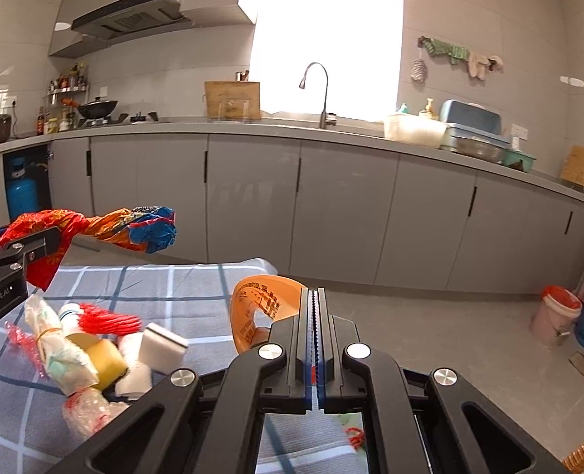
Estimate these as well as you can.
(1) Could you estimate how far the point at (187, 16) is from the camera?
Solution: That's 123.2 cm.
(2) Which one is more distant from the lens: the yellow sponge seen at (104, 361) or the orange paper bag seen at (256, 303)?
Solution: That would be the yellow sponge.
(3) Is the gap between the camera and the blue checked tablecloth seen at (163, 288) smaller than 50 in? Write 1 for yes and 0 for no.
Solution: 1
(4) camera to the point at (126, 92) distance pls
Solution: 166.1 cm or so.
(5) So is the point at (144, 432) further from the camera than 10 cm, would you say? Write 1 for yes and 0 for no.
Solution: 0
